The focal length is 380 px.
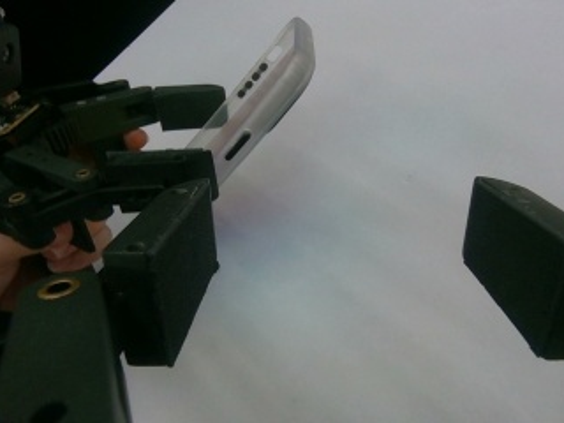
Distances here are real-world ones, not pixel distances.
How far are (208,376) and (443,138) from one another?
8.11 inches

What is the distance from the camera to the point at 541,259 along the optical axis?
73 millimetres

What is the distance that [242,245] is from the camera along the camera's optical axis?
0.265m

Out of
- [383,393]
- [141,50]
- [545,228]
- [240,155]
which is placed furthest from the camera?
[141,50]

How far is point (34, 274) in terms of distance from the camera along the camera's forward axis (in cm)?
22.0

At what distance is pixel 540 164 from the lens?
0.204 metres

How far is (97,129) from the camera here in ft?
0.694

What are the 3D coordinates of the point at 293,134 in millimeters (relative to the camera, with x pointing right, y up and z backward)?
(9, 59, -294)

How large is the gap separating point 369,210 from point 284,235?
0.058m

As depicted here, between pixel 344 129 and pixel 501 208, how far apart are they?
199 millimetres

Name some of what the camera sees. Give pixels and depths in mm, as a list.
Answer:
- case [265, 97]: 149 mm

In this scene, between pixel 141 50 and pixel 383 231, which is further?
pixel 141 50

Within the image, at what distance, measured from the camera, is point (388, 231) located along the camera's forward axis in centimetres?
22.4

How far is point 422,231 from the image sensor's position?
21.5cm

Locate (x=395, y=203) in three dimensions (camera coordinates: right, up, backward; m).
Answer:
(0.070, 0.005, -0.231)

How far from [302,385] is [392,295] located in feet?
0.223

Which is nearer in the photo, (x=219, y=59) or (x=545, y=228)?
(x=545, y=228)

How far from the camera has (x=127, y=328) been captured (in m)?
0.075
